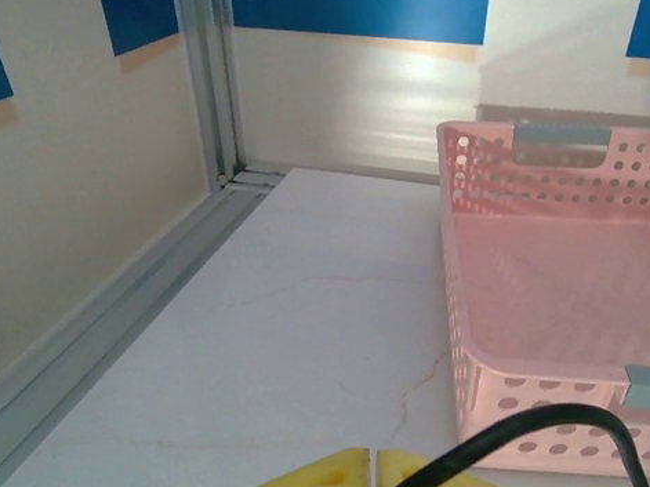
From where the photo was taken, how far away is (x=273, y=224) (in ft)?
1.575

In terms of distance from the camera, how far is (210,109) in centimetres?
59.0

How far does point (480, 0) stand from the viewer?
0.479 m

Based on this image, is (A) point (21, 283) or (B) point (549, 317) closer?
(B) point (549, 317)

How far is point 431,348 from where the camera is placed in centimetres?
34.0

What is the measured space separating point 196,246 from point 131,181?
9.0cm

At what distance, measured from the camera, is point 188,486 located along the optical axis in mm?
264

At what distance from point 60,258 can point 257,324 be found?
179mm

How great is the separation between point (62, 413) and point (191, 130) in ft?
1.139

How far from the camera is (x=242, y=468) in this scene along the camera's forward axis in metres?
0.271

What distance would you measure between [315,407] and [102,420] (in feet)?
0.383

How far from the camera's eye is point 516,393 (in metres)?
0.223

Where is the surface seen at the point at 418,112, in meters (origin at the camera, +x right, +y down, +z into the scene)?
(0.095, -0.131, 0.549)

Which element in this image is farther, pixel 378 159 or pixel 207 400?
pixel 378 159

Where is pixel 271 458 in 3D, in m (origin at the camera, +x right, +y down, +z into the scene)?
(-0.028, 0.111, 0.275)

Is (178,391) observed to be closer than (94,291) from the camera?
Yes

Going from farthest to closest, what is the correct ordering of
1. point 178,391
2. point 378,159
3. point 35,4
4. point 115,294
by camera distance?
point 378,159 > point 115,294 > point 35,4 > point 178,391

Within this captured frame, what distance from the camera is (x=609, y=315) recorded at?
0.355 metres

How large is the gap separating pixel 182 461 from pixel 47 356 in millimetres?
153

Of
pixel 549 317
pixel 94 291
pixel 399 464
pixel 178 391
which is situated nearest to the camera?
pixel 399 464

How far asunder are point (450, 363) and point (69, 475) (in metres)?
0.216

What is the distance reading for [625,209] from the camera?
1.494ft

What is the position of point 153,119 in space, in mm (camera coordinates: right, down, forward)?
(-158, -115, 525)
